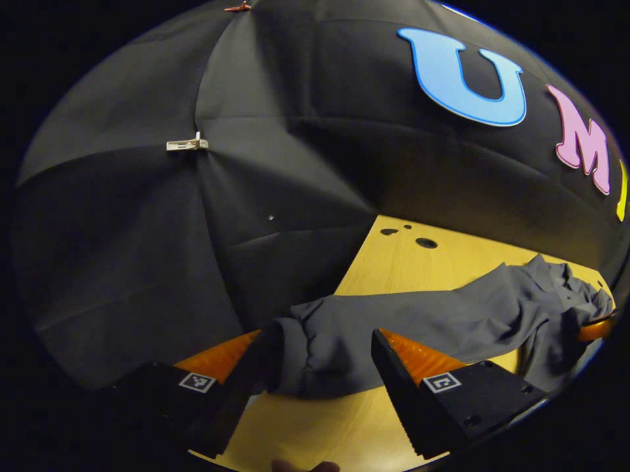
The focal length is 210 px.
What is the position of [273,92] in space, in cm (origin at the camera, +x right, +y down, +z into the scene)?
(-10.9, -41.9, 41.0)

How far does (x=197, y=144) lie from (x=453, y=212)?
0.65 m

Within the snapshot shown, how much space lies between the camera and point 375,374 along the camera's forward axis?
0.501 ft

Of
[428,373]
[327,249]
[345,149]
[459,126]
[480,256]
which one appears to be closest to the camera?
[428,373]

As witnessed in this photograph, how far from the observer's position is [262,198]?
1.653 ft

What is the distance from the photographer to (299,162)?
19.86 inches

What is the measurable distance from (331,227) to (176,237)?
40.7 centimetres

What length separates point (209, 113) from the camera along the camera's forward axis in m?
0.37

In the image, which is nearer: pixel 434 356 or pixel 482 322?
pixel 434 356

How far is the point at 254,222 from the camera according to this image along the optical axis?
0.51 m

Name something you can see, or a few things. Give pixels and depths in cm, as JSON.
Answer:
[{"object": "sleeve cuff", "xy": [310, 351], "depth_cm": 17.6}]

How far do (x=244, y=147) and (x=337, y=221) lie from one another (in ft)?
1.11

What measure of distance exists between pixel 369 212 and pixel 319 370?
51.2cm

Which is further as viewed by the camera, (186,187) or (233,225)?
(233,225)

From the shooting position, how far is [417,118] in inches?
14.04

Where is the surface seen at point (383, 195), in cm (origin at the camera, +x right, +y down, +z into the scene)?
(18.6, -12.6, 54.2)

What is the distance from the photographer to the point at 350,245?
0.63 m

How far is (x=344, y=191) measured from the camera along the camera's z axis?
559 millimetres
